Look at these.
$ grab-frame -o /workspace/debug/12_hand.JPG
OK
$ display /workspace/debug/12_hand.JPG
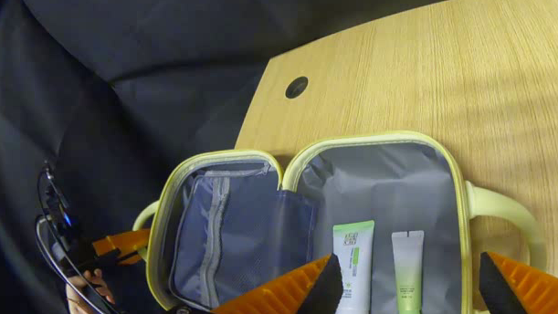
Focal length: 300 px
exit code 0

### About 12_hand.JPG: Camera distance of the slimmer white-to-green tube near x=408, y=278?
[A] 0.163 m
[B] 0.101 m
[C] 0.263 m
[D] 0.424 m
[C]

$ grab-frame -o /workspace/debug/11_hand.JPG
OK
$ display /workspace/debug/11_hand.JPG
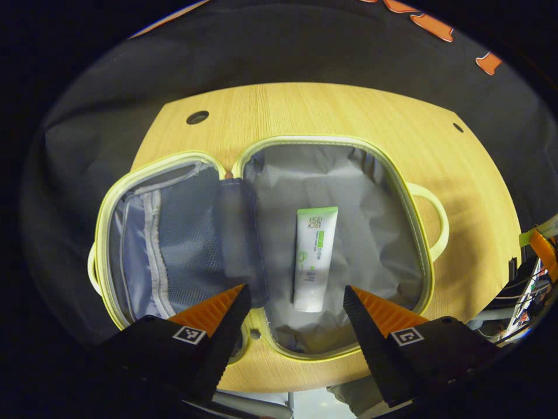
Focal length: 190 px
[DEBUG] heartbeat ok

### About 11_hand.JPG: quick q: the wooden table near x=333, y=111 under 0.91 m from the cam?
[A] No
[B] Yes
[B]

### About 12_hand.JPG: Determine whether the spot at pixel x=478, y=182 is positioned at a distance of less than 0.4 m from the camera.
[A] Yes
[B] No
[A]

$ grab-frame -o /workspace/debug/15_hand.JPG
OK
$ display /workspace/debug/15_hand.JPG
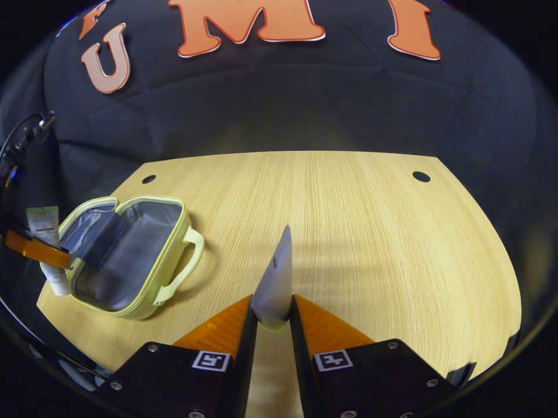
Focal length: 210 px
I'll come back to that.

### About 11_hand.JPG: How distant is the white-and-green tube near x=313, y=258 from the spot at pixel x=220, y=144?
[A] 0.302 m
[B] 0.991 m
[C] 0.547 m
[A]

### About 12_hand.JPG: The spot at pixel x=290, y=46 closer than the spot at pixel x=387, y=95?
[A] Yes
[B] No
[B]

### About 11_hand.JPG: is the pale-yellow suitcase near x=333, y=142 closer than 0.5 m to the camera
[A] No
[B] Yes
[B]

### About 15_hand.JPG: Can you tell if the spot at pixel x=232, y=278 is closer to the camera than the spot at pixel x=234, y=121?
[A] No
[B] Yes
[B]

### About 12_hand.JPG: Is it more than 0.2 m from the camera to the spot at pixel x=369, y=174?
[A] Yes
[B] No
[A]

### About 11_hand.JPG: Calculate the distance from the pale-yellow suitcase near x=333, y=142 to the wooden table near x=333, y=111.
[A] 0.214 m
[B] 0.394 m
[A]

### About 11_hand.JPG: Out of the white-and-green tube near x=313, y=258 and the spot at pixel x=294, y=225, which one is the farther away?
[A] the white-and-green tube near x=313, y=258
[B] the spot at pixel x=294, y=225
[B]

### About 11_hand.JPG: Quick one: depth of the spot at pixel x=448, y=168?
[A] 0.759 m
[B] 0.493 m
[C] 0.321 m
[C]

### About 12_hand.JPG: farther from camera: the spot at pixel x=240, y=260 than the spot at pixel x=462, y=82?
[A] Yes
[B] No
[A]

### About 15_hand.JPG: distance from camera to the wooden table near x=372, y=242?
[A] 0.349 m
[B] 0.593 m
[A]

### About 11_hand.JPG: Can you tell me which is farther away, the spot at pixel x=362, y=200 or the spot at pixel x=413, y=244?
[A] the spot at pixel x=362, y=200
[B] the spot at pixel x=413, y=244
[A]

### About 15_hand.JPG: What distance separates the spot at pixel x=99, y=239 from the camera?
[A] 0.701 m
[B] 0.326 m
[B]

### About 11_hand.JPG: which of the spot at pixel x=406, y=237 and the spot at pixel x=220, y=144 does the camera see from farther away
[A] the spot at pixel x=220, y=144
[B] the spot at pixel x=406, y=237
[A]

